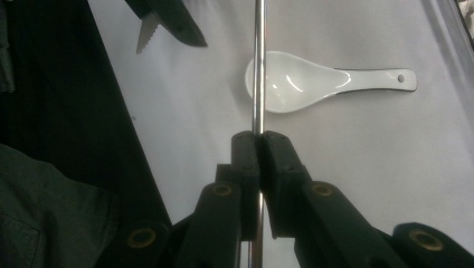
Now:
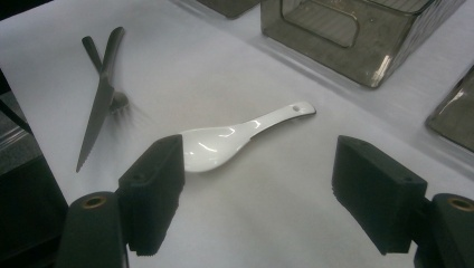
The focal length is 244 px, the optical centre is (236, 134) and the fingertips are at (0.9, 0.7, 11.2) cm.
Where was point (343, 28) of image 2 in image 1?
out of view
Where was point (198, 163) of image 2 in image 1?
[269, 97]
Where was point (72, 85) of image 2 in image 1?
out of view
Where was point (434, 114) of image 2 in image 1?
out of view
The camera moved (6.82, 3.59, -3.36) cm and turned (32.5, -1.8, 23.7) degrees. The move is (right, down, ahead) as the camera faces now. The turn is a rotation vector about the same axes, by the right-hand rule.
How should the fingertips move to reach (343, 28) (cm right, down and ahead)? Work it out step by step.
In image 1: out of view, so can't triangulate
Estimated depth ≈ 20.9 cm
Right of the camera ≈ 9.3 cm
Down from the camera ≈ -9.2 cm
From the fingertips = (right, down, depth) - fingertips = (9.3, -9.2, 20.9) - (0.9, 0.7, 11.2) = (8.4, -9.9, 9.7) cm
Would closing now pinch that exact spot? no
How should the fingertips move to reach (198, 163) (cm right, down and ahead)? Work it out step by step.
In image 1: (269, 97)
Lens distortion: small
Corrected for the turn = (269, 97) rotated by (-32.5, 1.8, -23.7) degrees = (290, 224)
Parallax in x = 290 - 198 = 92 px
Pixels from centre = 290 - 236 = 54 px
Depth = (focal length × move right - pixels from centre × move ahead) / parallax = (244 × 6.82 - 54 × (-3.36)) / 92 = (1664.08 - (-181.44)) / 92 = 1845.52 / 92 = 20.1 cm
Right of the camera = (x - centre x) × depth / focal length = (198 - 236) × 20.1 / 244 = -3.1 cm
Down from the camera = (y - centre y) × depth / focal length = (163 - 134) × 20.1 / 244 = 2.4 cm
From the fingertips = (right, down, depth) - fingertips = (-3.1, 2.4, 20.1) - (0.9, 0.7, 11.2) = (-4.0, 1.7, 8.9) cm
Would closing now pinch that exact spot? no
